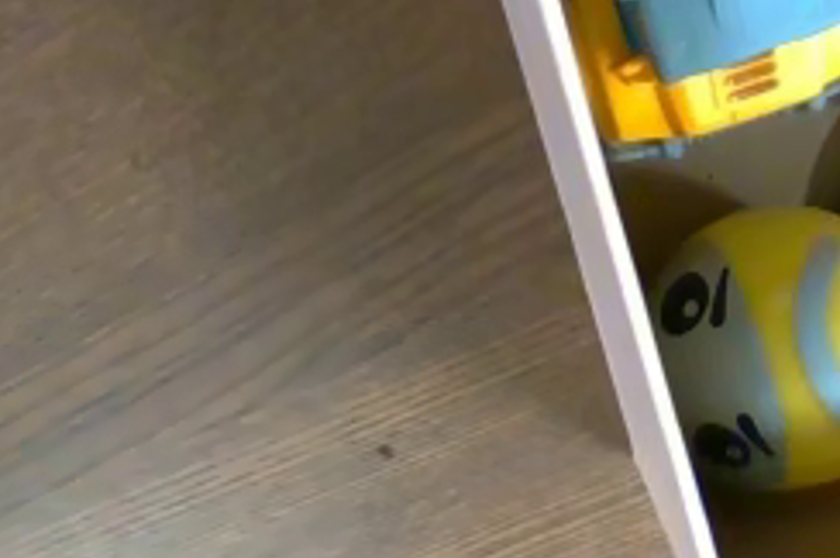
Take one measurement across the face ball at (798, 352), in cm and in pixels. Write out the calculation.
Actual size ≈ 5.4 cm
Opposite edges: (770, 212), (824, 482)
Size in pixels = √((824 − 770)² + (482 − 212)²) = 275 px
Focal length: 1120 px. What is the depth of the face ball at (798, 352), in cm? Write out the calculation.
Distance = focal length × actual size / size in pixels = 1120 × 5.4 / 275 = 22.0 cm
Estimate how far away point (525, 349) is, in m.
0.27
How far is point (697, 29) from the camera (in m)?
0.17
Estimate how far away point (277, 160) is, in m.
0.26
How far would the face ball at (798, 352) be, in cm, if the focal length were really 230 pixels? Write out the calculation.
Distance = focal length × actual size / size in pixels = 230 × 5.4 / 275 = 4.5 cm
